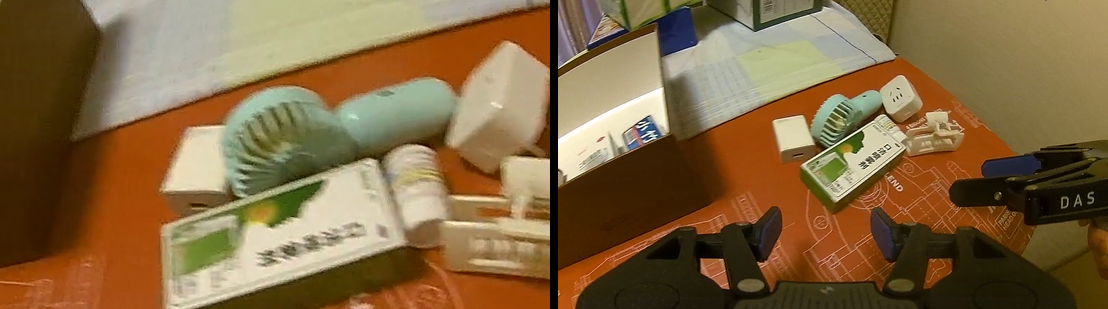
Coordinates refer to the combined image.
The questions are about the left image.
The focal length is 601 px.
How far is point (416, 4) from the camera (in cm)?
37.7
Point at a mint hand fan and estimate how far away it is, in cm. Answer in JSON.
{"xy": [317, 135], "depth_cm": 27.8}
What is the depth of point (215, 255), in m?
0.27
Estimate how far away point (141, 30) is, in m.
0.46
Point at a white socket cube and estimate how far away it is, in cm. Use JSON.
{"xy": [501, 105], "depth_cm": 24.5}
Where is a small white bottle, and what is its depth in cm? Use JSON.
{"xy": [416, 187], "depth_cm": 26.1}
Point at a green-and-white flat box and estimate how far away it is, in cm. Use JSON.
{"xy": [289, 249], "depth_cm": 25.5}
